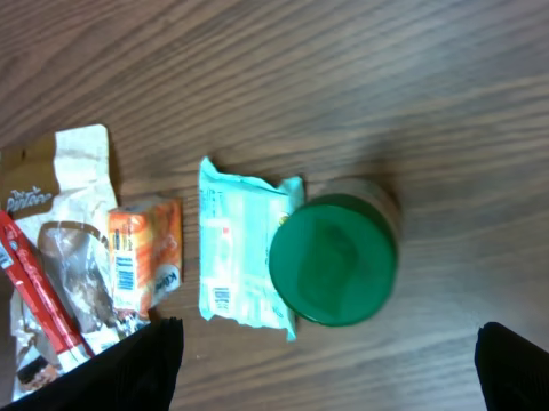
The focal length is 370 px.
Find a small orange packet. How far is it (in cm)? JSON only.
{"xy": [144, 224], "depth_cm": 24.9}
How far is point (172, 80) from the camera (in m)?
0.271
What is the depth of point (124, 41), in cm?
27.2
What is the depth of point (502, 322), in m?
0.256
